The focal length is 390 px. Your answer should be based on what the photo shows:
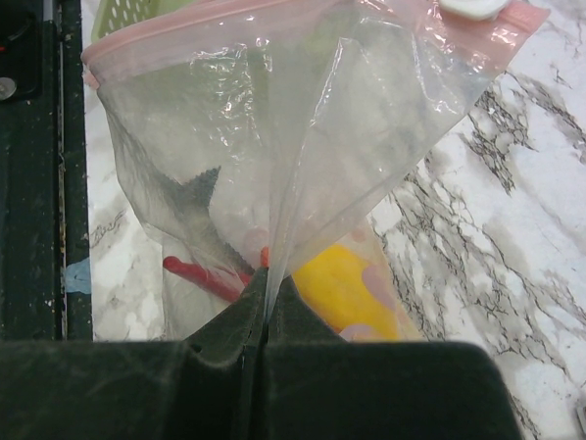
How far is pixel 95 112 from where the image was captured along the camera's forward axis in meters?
0.389

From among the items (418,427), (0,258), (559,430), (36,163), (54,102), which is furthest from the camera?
(54,102)

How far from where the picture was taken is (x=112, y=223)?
1.122 feet

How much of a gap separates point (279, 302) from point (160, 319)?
23.6 cm

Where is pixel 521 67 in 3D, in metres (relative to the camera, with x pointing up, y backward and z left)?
(0.160, -0.403, -0.240)

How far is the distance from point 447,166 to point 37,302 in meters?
0.381

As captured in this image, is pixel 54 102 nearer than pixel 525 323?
No

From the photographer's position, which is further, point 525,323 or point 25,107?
point 25,107

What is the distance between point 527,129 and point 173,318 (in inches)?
14.61

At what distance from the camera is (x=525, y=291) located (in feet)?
1.030

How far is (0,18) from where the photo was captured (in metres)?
0.400

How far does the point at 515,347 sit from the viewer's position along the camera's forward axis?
298 mm

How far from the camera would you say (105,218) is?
34.4 centimetres

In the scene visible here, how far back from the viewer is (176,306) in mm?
313

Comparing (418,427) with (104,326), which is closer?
(418,427)

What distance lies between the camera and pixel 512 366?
292 millimetres

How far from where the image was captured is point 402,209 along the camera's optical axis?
0.344m

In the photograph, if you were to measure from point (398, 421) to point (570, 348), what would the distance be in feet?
1.145

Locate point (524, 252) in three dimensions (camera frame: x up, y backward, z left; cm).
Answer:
(-2.8, -32.7, -19.8)

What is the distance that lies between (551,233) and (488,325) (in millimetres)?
104

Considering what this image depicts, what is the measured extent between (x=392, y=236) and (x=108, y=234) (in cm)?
25.0

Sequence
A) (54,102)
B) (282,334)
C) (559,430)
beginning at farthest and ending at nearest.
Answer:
(54,102), (559,430), (282,334)

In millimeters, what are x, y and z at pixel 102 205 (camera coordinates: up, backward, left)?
(13, -349, 174)
